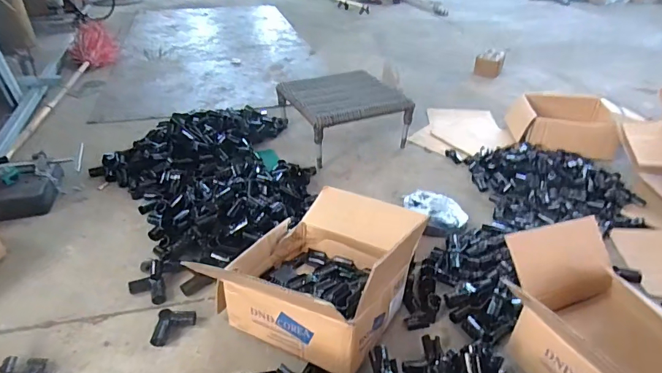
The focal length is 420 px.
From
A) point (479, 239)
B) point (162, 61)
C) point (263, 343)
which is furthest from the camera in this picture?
point (162, 61)

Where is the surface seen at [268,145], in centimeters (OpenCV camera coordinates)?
(-26.6, -17.4, 181.4)

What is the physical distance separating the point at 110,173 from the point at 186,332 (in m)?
0.805

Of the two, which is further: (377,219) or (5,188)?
(5,188)

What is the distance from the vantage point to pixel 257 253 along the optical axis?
1.012 m

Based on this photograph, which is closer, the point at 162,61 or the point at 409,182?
the point at 409,182

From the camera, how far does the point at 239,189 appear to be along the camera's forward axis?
117.1 cm

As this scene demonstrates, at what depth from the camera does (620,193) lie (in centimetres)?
149.1

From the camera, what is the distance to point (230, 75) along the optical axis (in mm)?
2449

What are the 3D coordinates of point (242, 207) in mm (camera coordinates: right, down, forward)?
(-240, 57, 1150)

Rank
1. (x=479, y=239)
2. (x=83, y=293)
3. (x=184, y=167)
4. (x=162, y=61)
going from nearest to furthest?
(x=83, y=293) → (x=479, y=239) → (x=184, y=167) → (x=162, y=61)

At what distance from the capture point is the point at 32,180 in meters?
1.359

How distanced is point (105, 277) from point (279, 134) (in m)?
0.955

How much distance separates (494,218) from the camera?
53.55 inches

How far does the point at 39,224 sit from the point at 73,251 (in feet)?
0.965

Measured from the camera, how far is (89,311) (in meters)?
1.031

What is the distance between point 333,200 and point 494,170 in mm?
717

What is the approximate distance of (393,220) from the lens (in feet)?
3.853

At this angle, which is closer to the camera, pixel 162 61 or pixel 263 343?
pixel 263 343

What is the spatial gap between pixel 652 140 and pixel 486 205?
0.764 meters

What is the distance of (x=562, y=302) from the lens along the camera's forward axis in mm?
911

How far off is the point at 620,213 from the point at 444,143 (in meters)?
0.712

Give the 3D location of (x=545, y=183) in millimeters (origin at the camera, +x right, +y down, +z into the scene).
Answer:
(734, -9, 1452)
